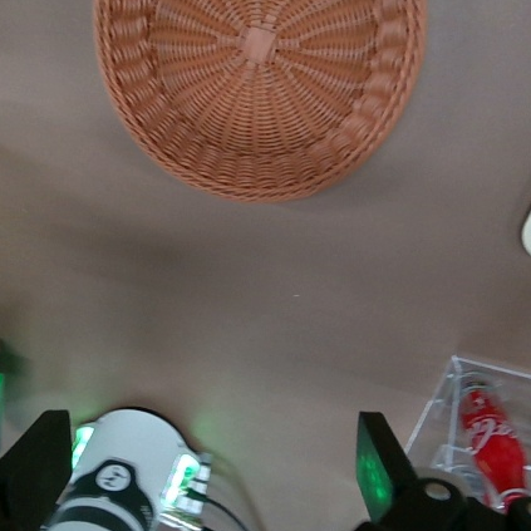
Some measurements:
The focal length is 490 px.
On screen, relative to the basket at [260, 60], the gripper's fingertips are lower.
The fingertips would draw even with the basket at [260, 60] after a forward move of 34.4 centimeters.
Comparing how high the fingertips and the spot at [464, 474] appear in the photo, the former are higher.
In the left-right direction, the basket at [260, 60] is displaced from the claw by 2.0 centimeters right.
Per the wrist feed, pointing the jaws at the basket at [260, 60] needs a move up.
